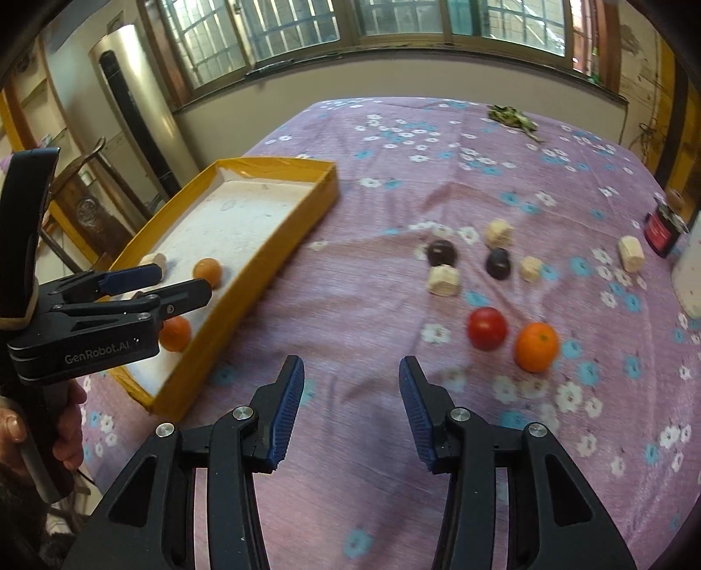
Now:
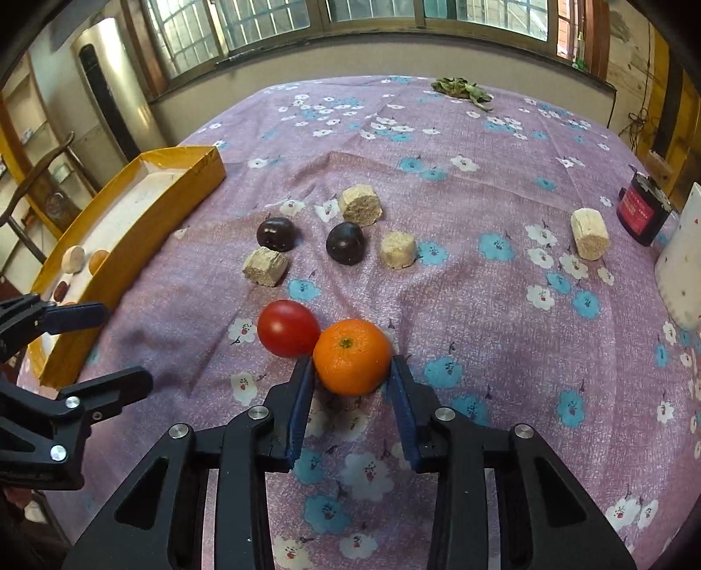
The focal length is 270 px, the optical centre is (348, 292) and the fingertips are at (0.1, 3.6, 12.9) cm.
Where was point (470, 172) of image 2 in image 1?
[552, 207]
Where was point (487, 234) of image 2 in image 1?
[574, 257]
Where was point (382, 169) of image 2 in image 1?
[493, 201]
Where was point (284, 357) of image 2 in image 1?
[485, 351]
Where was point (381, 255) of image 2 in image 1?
[523, 273]
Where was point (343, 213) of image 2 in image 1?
[489, 240]
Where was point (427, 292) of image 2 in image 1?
[552, 299]
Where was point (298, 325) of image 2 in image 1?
[501, 324]
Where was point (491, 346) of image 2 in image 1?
[590, 331]
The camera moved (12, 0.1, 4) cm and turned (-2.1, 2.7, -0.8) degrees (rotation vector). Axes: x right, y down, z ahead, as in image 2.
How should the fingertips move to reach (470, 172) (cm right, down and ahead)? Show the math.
Same point in image 1: (552, 207)
Lens distortion: too large to triangulate
Depth by eye ~ 20.7 cm
Right of the camera ~ 11.0 cm
Down from the camera ~ -10.8 cm
From the fingertips = (right, down, depth) - fingertips = (11.0, -10.8, 20.7) - (0.1, 3.6, 12.9) = (10.9, -14.4, 7.8) cm
If I closed now, would that point be between the fingertips? no
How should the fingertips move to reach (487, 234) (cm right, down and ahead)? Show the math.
Same point in image 1: (574, 257)
Lens distortion: too large to triangulate
Depth by eye ~ 16.7 cm
Right of the camera ~ 9.7 cm
Down from the camera ~ -4.0 cm
From the fingertips = (right, down, depth) - fingertips = (9.7, -4.0, 16.7) - (0.1, 3.6, 12.9) = (9.6, -7.6, 3.8) cm
If I closed now, would that point be between the fingertips? no
